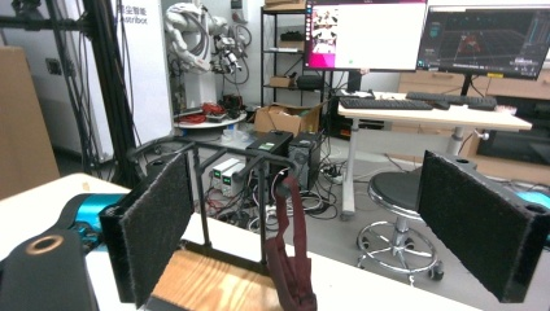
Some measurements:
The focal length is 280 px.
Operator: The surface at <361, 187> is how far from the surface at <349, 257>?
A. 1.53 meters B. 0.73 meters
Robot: B. 0.73 meters
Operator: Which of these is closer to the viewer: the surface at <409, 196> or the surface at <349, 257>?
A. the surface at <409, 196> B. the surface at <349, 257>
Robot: A. the surface at <409, 196>
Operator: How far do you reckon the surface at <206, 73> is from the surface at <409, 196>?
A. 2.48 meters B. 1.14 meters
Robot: A. 2.48 meters
